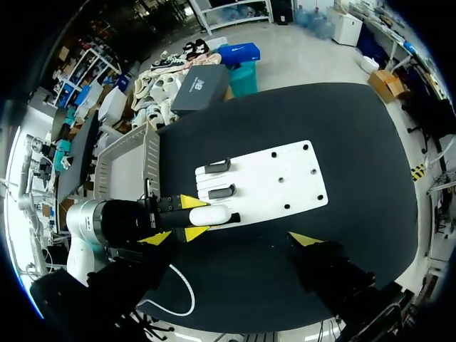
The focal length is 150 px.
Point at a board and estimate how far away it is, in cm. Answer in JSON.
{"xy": [266, 182], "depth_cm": 33.0}
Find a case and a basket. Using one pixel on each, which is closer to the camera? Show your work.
Case: pixel (211, 216), depth ≈ 16.8 cm
Basket: pixel (132, 163), depth ≈ 47.6 cm
Compare the depths: 16.8 < 47.6
Closer to the camera: case
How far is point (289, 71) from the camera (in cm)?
123.9
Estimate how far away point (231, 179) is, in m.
0.353
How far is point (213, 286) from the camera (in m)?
0.320
